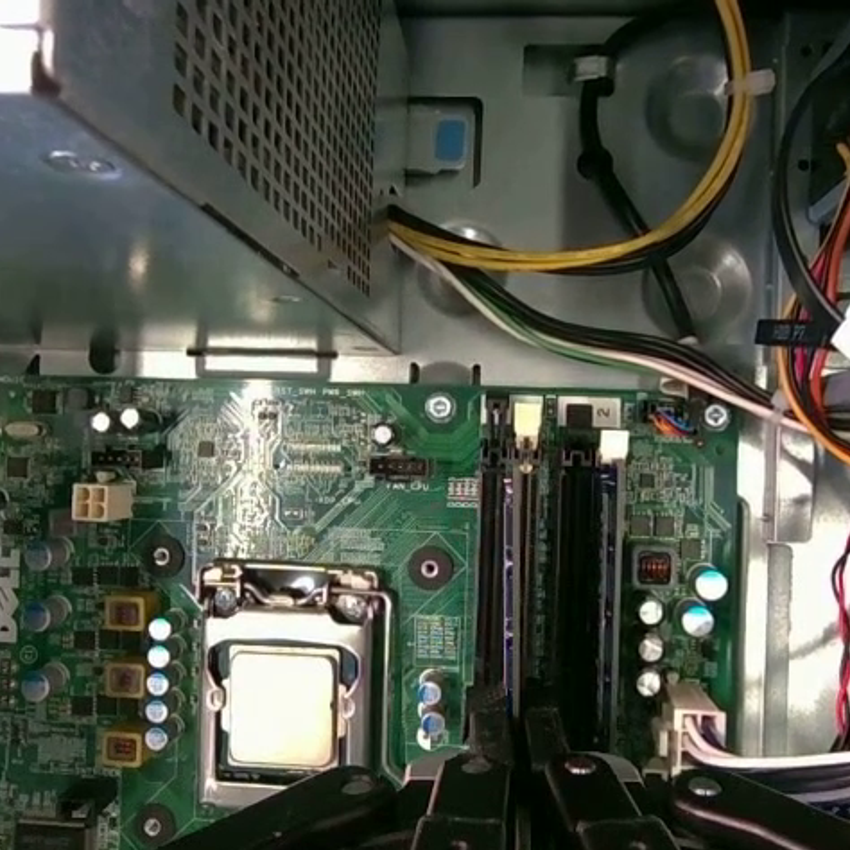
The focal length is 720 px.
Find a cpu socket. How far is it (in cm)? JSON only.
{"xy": [287, 709], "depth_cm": 18.7}
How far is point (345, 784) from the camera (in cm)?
10.3
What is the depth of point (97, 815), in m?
0.194
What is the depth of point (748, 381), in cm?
18.9
